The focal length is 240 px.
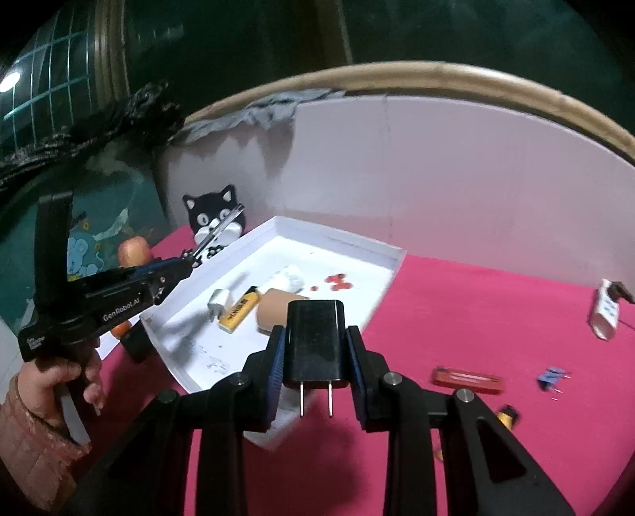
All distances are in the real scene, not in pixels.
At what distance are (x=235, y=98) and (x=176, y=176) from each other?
0.271 m

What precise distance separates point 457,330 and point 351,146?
28.8cm

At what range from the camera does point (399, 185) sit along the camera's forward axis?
32.7cm

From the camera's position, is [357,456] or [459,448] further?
[357,456]

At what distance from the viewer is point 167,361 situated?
0.746 feet

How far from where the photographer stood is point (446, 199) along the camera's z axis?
0.304m

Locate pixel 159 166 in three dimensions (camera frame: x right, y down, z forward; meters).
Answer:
(-0.419, -0.274, 0.519)

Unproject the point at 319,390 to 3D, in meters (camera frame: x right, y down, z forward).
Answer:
(0.005, 0.123, 0.222)

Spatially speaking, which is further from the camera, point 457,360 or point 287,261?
point 287,261

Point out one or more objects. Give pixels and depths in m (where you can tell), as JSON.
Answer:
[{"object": "black charger", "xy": [316, 357], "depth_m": 0.103}, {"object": "white plug", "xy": [218, 301], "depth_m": 0.303}, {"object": "red box", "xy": [466, 379], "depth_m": 0.189}, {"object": "yellow lighter", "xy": [237, 313], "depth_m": 0.301}, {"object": "power strip", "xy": [605, 313]}]

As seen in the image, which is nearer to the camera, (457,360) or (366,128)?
(457,360)

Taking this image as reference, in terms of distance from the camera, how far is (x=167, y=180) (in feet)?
1.786

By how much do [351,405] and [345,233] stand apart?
0.254 meters

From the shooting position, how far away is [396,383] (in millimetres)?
70

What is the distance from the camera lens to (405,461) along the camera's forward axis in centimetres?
4.1

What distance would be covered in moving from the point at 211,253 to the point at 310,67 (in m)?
0.397

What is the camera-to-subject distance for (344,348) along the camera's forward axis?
0.107 m

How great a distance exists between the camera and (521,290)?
26.9 centimetres
